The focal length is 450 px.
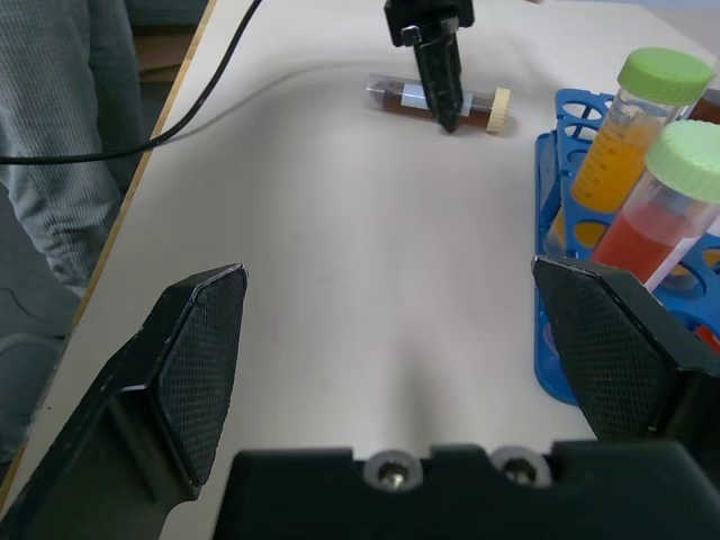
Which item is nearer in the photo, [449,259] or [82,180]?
[449,259]

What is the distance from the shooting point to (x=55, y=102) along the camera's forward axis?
575mm

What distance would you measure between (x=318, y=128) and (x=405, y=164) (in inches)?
3.05

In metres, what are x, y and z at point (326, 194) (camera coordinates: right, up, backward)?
(-0.019, 0.049, -0.295)

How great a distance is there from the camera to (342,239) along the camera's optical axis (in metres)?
0.27

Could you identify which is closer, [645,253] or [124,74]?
[645,253]

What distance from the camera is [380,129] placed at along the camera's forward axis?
0.35 metres

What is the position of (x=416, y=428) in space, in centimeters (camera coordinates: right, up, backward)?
(2.6, -6.9, -19.1)

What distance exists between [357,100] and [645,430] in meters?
0.36

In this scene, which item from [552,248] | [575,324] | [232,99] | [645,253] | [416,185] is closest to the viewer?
[575,324]

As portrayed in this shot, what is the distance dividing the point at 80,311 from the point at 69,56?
0.50 metres

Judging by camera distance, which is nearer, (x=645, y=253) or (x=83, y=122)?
(x=645, y=253)

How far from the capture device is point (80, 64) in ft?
1.91

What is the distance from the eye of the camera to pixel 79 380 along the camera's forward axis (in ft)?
0.65

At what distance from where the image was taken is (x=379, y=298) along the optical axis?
0.24 m

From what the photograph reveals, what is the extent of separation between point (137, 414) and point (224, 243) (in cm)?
20.7

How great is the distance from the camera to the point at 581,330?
0.08 metres

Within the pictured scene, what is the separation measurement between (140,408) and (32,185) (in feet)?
2.51

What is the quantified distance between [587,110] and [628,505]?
34.5 centimetres

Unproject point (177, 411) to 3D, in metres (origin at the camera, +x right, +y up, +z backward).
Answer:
(-0.026, -0.021, -0.065)

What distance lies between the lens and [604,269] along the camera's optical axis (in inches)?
3.28

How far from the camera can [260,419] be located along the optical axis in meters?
0.19

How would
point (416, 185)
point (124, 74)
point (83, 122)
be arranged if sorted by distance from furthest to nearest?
point (124, 74)
point (83, 122)
point (416, 185)
